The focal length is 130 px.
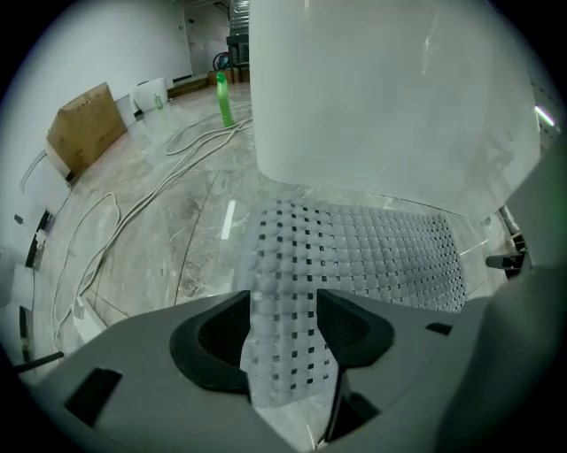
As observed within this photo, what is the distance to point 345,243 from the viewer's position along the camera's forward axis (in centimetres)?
24.8

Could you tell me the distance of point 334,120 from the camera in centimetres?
18.4

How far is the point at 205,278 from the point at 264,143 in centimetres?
28.7

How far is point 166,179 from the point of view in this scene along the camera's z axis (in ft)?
1.02

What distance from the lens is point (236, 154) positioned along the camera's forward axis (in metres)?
0.37

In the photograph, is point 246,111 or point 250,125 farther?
point 246,111

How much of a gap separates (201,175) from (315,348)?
1.495ft

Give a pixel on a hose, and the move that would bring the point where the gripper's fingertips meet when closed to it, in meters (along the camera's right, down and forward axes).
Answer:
[195,143], offset (-0.349, -0.371, 0.300)

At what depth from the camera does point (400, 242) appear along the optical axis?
25.6cm

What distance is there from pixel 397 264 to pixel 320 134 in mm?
305

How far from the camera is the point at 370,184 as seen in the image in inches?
11.76

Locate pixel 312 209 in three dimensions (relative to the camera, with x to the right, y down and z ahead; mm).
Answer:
(61, -37, 283)

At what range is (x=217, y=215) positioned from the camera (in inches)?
10.38

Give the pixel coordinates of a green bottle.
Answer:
(224, 99)

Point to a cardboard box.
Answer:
[84,128]

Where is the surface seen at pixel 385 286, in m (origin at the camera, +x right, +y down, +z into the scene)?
(0.195, 0.116, 0.208)

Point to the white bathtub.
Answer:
[390,88]

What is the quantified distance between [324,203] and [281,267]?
17.4 cm

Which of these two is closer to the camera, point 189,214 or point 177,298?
point 177,298

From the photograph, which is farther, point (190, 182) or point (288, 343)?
point (190, 182)

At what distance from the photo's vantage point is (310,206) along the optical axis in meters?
0.29
